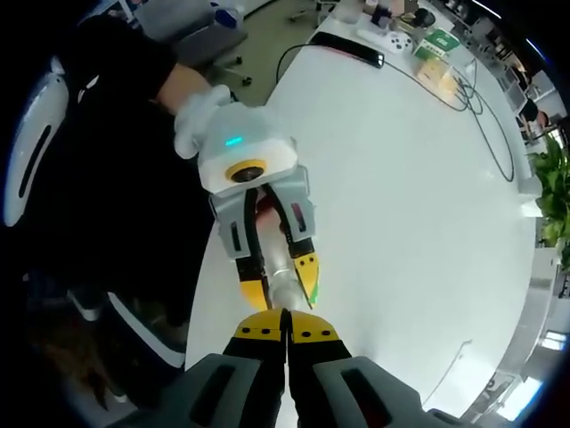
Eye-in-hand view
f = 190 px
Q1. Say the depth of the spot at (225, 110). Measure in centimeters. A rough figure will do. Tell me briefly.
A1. In camera coordinates, the spot at (225, 110) has a depth of 10 centimetres.

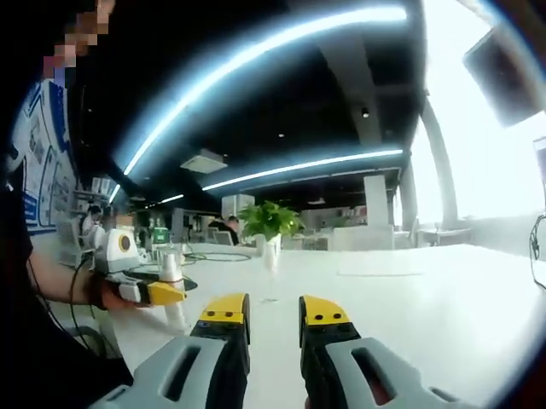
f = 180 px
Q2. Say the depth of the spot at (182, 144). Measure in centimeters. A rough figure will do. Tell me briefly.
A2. In camera coordinates, the spot at (182, 144) has a depth of 326 centimetres.

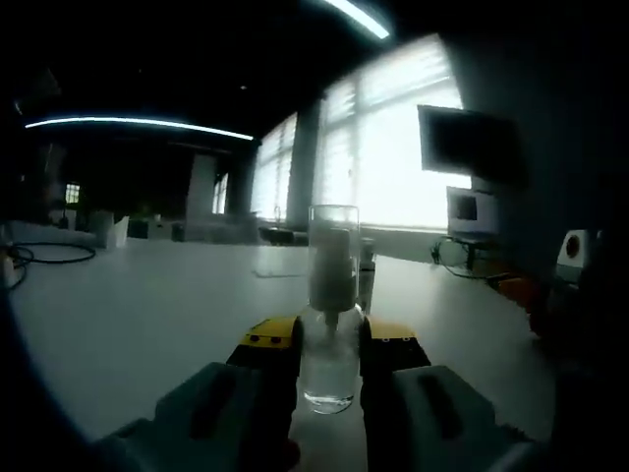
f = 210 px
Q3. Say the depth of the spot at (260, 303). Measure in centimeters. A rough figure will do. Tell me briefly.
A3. In camera coordinates, the spot at (260, 303) has a depth of 31 centimetres.

